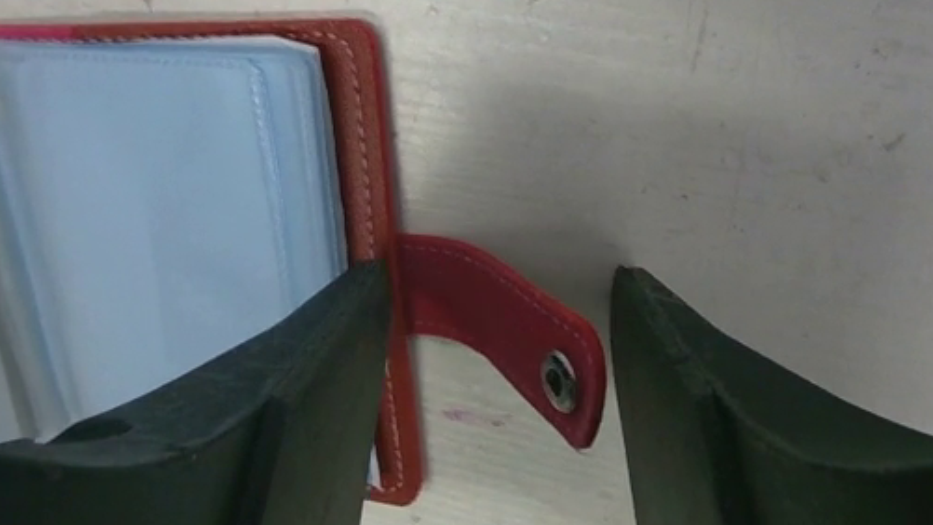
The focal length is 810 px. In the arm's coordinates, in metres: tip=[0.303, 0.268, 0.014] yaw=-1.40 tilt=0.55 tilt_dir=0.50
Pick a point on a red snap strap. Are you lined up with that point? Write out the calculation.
Red snap strap: pixel (514, 332)
Going straight down, the gripper lands at: (497, 281)
Error right in the picture ≈ 0.007 m
Error up in the picture ≈ -0.003 m
Picture right, in the arm's axes = (cos(yaw), sin(yaw)) = (cos(-1.40), sin(-1.40)) = (0.170, -0.985)
Picture up, in the arm's axes = (-sin(yaw), cos(yaw)) = (0.985, 0.170)
Move = error right × picture right + error up × picture up = 0.007 × (0.170, -0.985) + (-0.003) × (0.985, 0.170) = (-0.002, -0.007) m
Target = tip + move = (0.303, 0.268) + (-0.002, -0.007) = (0.301, 0.261) m
Length of the move = √((-0.002)² + (-0.007)²) = 0.007 m
Lined up (within 0.02 m)? 0.007 < 0.02, so yes
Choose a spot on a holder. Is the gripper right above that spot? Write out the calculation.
Holder: pixel (367, 146)
Going straight down, the gripper lands at: (497, 281)
Error right in the picture ≈ -0.023 m
Error up in the picture ≈ 0.023 m
Picture right, in the arm's axes = (cos(yaw), sin(yaw)) = (cos(-1.40), sin(-1.40)) = (0.170, -0.985)
Picture up, in the arm's axes = (-sin(yaw), cos(yaw)) = (0.985, 0.170)
Move = error right × picture right + error up × picture up = -0.023 × (0.170, -0.985) + 0.023 × (0.985, 0.170) = (0.019, 0.027) m
Target = tip + move = (0.303, 0.268) + (0.019, 0.027) = (0.322, 0.295) m
Length of the move = √(0.019² + 0.027²) = 0.033 m
Lined up (within 0.02 m)? 0.033 ≥ 0.02, so no
